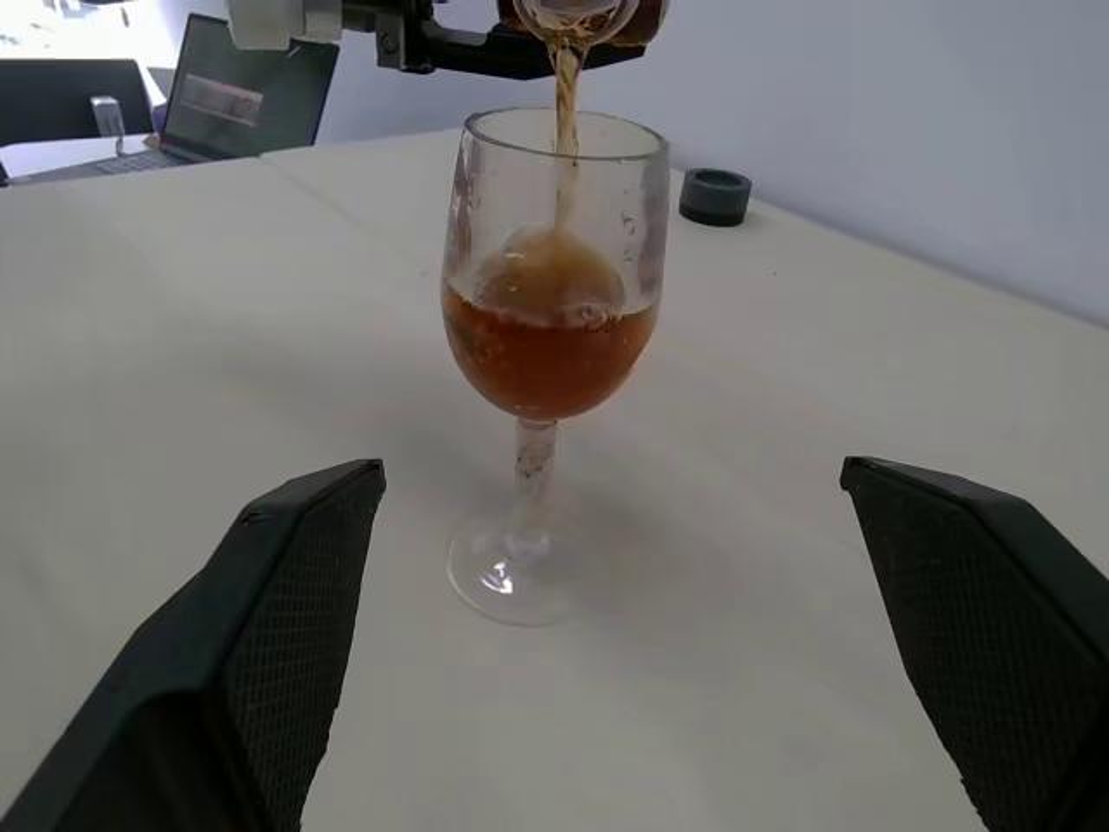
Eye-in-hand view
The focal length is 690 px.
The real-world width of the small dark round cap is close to 5.8 cm.
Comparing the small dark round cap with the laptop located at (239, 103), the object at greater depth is the laptop.
